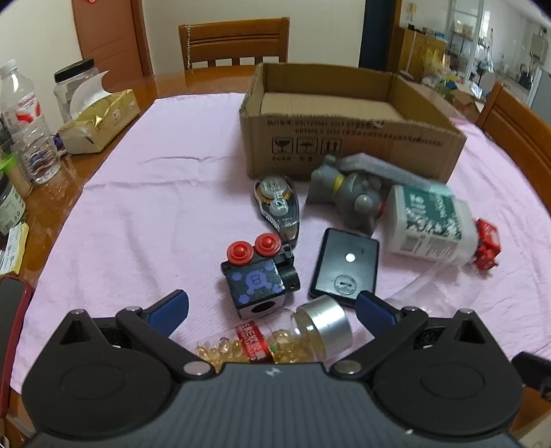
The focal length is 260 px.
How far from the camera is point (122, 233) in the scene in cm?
22.3

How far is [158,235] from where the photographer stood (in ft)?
0.731

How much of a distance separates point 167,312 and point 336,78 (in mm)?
448

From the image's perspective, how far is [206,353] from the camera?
128 millimetres

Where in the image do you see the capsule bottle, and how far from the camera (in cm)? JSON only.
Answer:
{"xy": [276, 339], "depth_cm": 12.7}

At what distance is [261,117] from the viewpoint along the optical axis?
0.214 metres

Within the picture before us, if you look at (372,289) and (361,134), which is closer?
(372,289)

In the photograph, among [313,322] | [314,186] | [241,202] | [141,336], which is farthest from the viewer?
[241,202]

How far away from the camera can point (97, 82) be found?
316 mm

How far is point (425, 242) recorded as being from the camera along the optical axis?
0.600ft

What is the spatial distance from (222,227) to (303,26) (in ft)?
6.745

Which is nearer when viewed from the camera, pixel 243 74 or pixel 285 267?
pixel 285 267

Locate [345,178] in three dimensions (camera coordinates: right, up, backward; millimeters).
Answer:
(67, 49, -225)

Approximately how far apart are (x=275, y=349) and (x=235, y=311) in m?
0.063

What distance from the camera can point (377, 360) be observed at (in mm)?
62

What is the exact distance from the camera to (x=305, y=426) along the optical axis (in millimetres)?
40

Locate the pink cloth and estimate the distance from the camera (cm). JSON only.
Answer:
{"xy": [155, 207], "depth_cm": 24.6}

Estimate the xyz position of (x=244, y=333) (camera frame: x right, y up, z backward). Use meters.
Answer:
(-0.015, -0.055, -0.131)

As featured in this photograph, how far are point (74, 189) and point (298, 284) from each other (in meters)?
0.323
